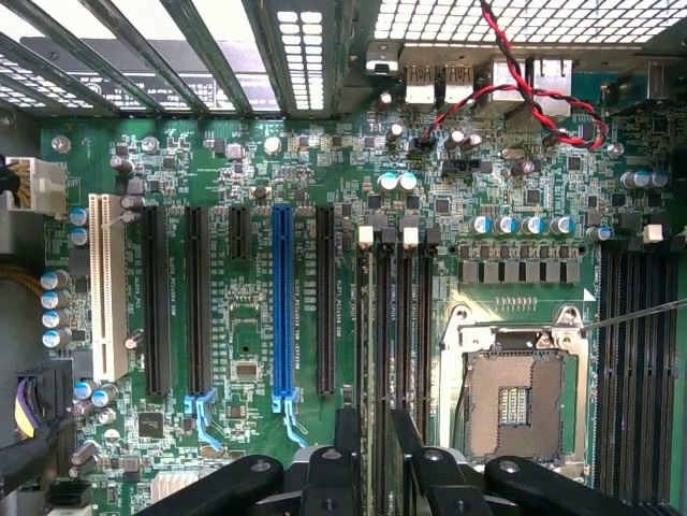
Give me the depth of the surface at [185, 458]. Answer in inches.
8.3
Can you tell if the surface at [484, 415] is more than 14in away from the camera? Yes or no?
No.
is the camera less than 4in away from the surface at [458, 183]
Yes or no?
No.
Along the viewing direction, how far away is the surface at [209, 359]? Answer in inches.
8.2
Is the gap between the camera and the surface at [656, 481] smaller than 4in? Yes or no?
No.
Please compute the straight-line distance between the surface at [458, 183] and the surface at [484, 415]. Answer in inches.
4.7
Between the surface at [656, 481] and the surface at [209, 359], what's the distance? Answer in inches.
9.4
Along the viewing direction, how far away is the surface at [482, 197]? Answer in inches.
8.3
